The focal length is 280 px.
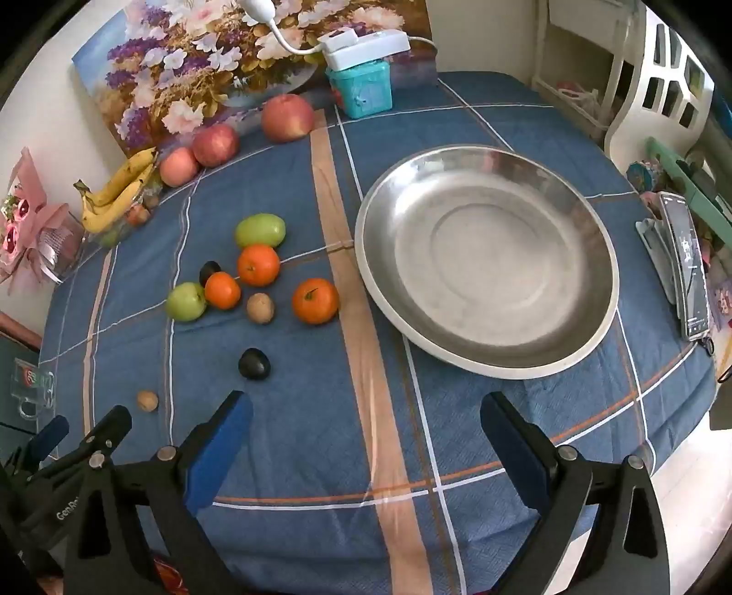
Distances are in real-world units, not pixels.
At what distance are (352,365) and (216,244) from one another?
21.9 centimetres

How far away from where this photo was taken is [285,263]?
259 mm

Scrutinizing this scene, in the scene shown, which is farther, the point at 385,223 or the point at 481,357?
the point at 385,223

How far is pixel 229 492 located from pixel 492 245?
317 millimetres

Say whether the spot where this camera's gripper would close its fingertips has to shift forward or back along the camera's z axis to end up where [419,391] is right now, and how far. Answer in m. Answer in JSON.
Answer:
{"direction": "forward", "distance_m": 0.066}

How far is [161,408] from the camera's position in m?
0.23

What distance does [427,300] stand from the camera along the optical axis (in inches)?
8.67

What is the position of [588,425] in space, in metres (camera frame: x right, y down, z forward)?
(0.175, 0.087, 0.155)

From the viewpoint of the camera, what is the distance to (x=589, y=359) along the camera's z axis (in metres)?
0.17

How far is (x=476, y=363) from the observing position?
6.48 inches

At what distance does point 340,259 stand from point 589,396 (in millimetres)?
247

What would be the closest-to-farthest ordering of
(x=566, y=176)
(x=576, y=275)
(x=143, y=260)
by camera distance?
(x=576, y=275) → (x=566, y=176) → (x=143, y=260)

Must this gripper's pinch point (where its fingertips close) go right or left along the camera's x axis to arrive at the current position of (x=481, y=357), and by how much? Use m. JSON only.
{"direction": "right", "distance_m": 0.078}

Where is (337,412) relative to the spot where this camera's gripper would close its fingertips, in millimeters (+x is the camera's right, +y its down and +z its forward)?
(-21, 36, 70)

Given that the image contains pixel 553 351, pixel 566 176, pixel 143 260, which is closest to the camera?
pixel 553 351

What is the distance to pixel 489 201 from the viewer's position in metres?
0.25

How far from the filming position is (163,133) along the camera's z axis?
1.071ft

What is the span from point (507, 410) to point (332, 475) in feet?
0.48

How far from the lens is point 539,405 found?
172 millimetres

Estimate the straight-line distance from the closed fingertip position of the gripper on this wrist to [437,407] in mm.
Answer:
84

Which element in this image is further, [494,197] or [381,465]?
[494,197]

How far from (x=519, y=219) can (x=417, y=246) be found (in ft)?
0.36

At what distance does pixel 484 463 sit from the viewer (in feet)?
0.54

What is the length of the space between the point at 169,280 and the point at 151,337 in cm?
7.5

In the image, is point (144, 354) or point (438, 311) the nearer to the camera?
point (438, 311)

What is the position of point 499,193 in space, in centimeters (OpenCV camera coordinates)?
(14.0, -12.5, 24.8)

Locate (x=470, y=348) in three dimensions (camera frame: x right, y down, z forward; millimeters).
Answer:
(76, 25, 192)
